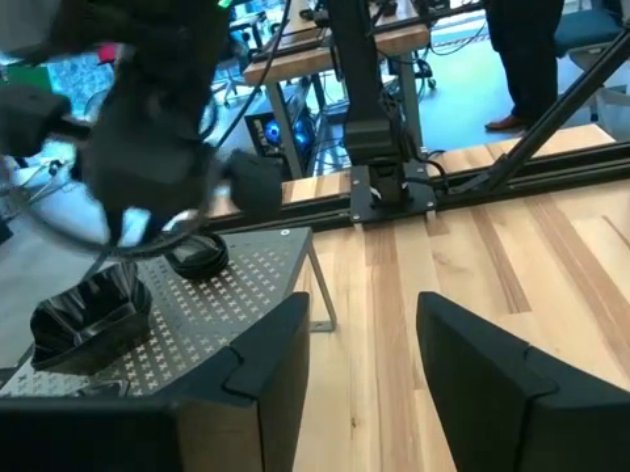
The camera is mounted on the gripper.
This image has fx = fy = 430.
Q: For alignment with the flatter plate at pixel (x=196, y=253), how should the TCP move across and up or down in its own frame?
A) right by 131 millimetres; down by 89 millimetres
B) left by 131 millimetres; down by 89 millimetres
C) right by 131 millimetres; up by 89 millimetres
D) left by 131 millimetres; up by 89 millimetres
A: B
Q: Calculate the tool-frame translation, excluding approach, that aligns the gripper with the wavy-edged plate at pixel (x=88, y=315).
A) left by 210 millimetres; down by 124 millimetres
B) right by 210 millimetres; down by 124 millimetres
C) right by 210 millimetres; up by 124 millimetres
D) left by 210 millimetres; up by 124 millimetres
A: A
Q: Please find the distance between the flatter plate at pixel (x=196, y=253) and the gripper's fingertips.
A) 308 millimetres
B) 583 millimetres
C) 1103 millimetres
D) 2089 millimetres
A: A
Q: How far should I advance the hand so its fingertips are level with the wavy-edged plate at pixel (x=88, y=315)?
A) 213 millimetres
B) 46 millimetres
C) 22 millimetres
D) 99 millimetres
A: A
